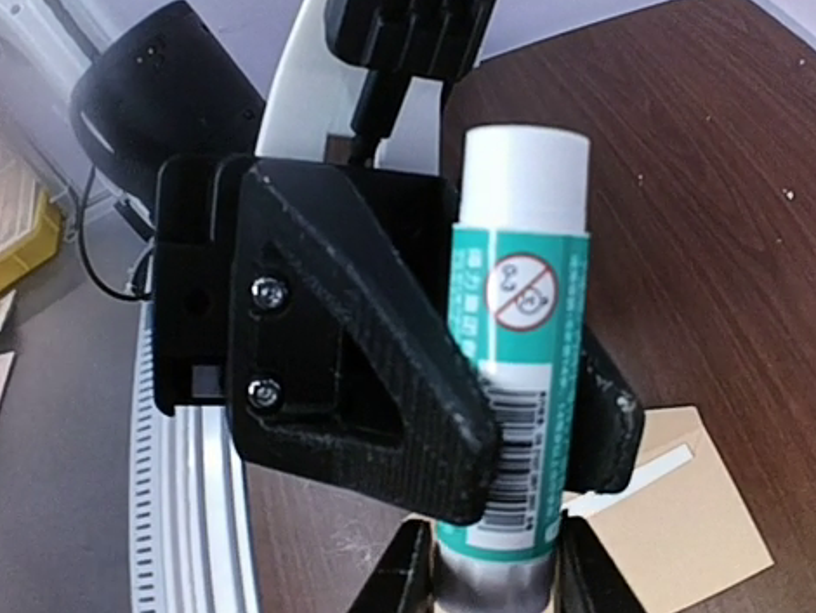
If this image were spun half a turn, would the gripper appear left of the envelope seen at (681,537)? no
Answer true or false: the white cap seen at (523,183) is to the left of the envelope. true
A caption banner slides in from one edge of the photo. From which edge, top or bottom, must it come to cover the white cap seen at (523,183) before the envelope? top
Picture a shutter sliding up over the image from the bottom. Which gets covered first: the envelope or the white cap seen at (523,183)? the envelope
